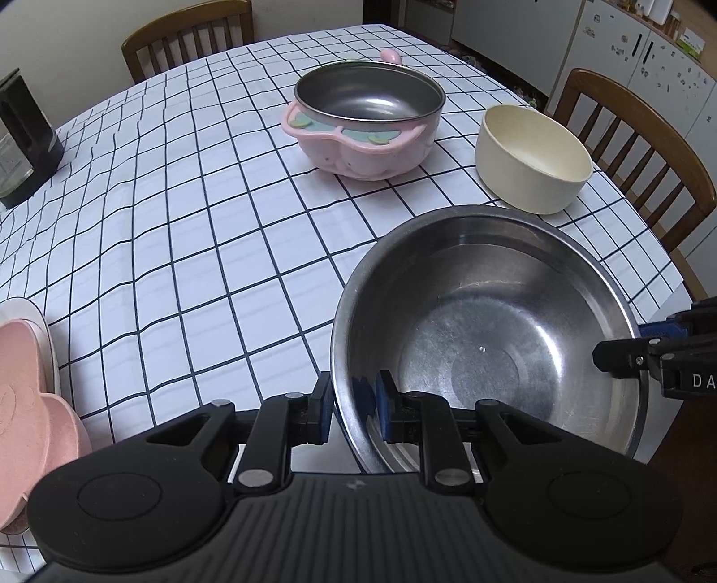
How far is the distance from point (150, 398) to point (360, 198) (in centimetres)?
21.7

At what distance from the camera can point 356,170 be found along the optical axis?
0.233 m

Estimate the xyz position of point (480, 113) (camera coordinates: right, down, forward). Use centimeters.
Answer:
(15.3, -22.7, 34.6)

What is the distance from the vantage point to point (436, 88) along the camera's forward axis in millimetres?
239

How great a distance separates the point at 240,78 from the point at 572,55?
1.893m

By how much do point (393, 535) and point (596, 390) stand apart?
0.585ft

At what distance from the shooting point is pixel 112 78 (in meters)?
0.720

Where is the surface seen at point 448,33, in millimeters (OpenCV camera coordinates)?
(719, -2033, 1909)

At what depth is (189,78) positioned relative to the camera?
39.9 centimetres

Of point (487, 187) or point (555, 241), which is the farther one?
point (487, 187)

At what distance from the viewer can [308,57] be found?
41.7 cm

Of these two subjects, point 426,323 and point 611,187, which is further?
point 611,187

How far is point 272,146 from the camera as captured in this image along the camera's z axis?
0.982 feet

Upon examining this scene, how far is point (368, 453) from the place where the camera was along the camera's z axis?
0.126 meters

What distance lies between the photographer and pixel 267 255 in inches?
9.32

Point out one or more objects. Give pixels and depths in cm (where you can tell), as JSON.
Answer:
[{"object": "large steel bowl", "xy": [489, 340], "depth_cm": 19.2}, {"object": "pink plate", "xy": [26, 395]}, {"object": "white plate", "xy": [45, 332]}, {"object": "checked tablecloth", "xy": [179, 233], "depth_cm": 24.7}, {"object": "cream bowl", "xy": [533, 157], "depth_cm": 29.4}, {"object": "steel liner", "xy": [367, 121], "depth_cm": 20.4}]

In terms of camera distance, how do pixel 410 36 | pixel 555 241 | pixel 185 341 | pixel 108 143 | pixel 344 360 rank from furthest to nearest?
pixel 410 36
pixel 108 143
pixel 185 341
pixel 555 241
pixel 344 360

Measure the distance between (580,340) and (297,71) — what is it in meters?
0.462
